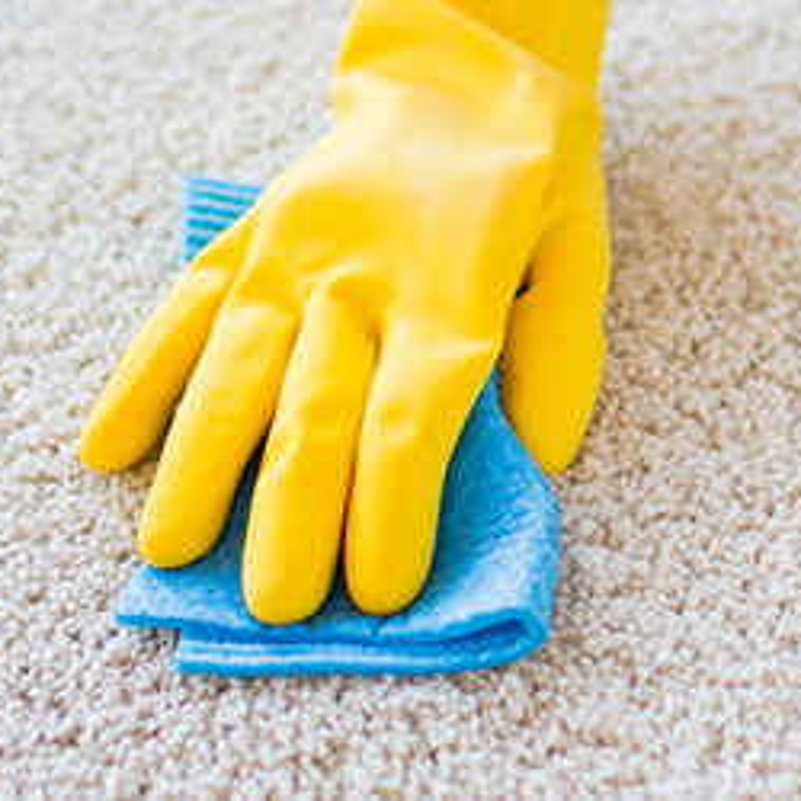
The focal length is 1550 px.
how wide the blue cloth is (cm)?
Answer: 10.5 centimeters
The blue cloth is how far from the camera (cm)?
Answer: 39.4 centimeters
